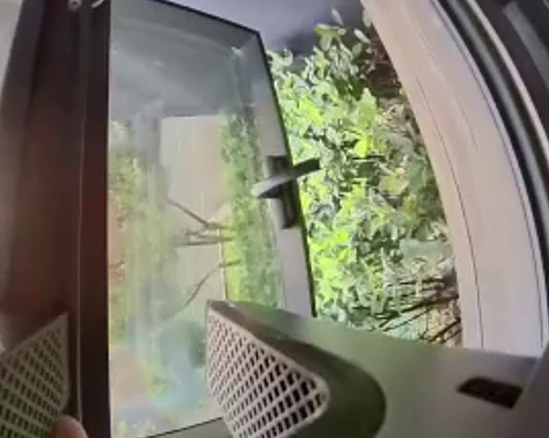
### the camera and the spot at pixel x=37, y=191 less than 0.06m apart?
Nope.

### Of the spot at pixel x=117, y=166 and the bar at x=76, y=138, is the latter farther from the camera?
Nope.

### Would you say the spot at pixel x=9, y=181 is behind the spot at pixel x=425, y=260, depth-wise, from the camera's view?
Nope.

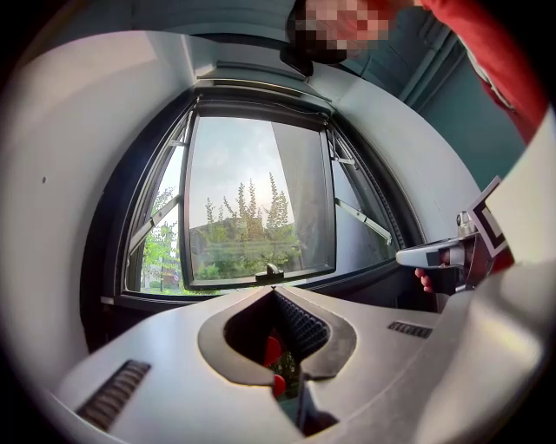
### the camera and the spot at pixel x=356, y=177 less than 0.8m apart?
Yep.

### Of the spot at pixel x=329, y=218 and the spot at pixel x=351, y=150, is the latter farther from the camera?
Nope.

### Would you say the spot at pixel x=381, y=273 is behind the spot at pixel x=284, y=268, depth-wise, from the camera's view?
Nope.

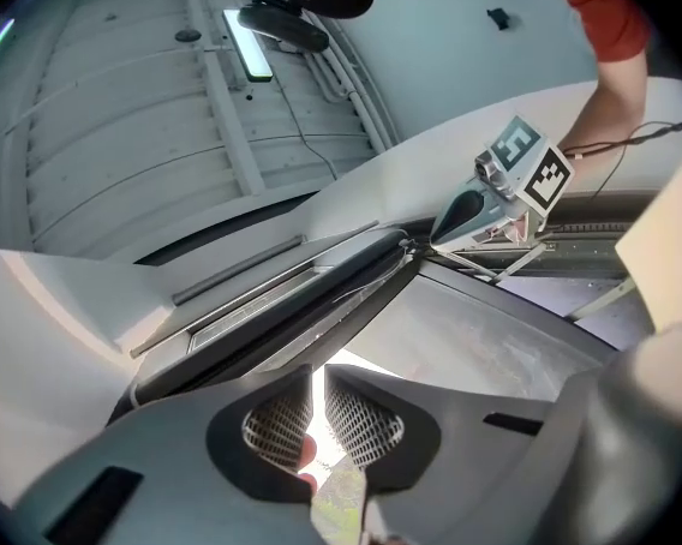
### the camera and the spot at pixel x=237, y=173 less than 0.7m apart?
Nope.

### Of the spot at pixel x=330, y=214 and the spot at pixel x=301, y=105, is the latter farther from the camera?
Yep.

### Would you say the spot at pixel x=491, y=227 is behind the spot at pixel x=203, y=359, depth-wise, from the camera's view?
Nope.

